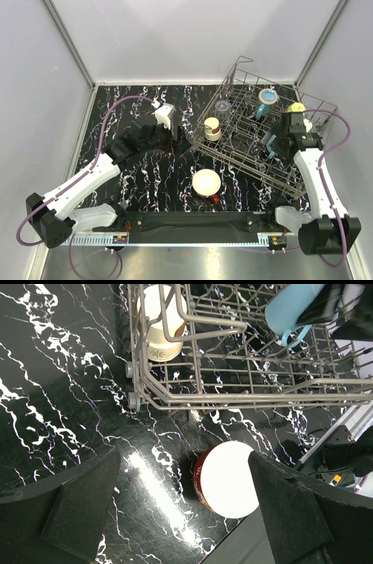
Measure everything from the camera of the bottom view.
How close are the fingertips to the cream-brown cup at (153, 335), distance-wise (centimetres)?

22.5 cm

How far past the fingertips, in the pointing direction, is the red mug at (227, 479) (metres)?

0.073 m

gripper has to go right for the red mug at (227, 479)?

yes

